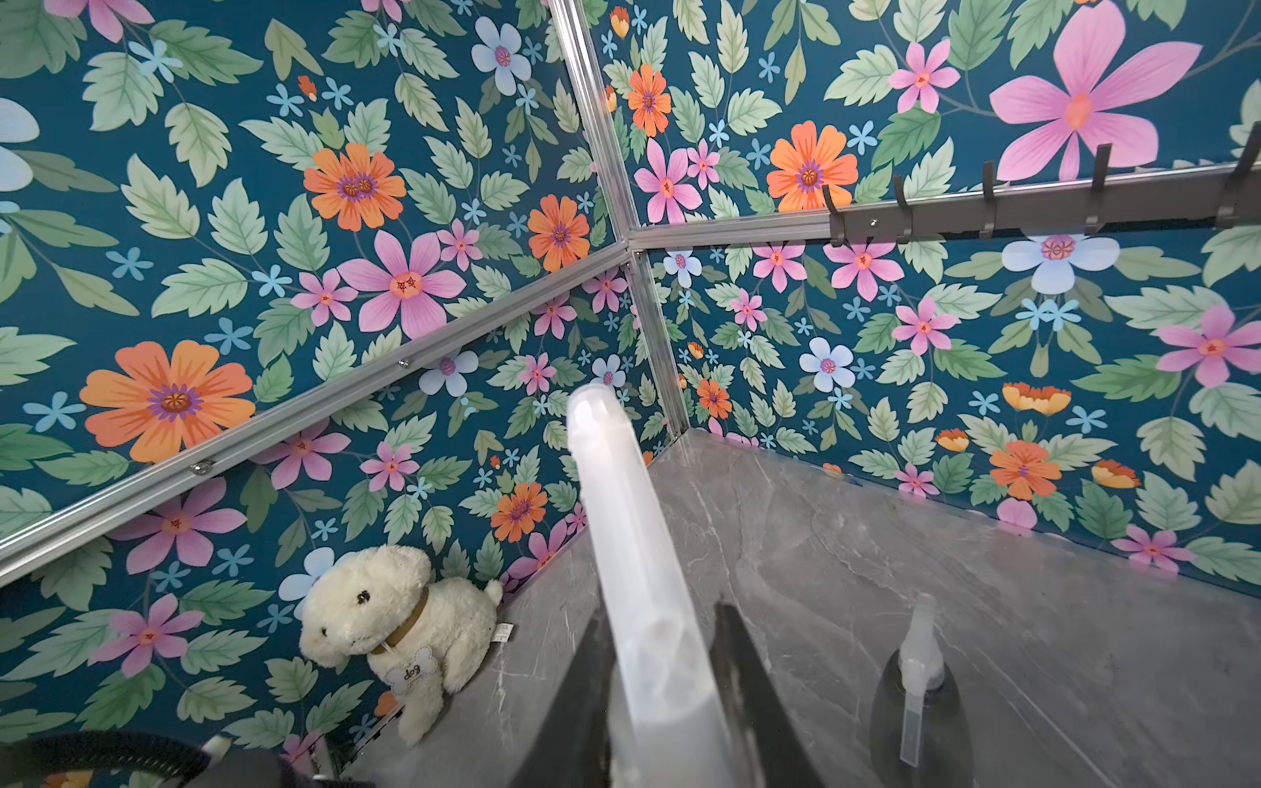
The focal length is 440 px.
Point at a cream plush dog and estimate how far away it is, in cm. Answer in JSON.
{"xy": [422, 628], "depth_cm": 56.9}
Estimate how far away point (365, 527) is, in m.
0.59
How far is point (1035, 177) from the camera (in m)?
0.41
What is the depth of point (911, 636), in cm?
31.5
